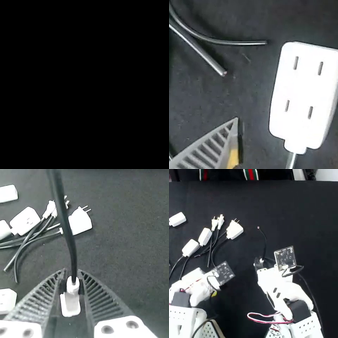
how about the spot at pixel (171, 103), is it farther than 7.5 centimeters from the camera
yes
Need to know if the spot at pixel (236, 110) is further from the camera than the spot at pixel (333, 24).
yes
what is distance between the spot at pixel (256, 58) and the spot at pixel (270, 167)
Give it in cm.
6.3 centimeters
